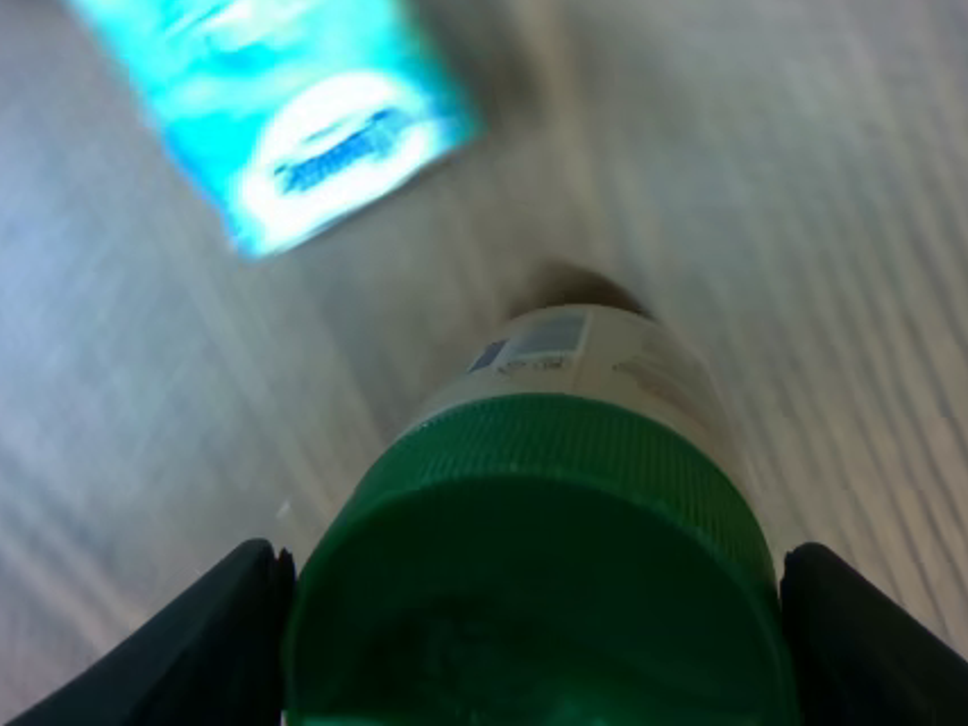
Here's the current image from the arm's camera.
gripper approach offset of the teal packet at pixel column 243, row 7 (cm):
7.7
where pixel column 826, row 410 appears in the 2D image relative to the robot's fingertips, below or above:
above
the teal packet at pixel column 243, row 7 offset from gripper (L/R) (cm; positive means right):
-5.9
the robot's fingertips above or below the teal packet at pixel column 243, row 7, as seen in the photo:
below
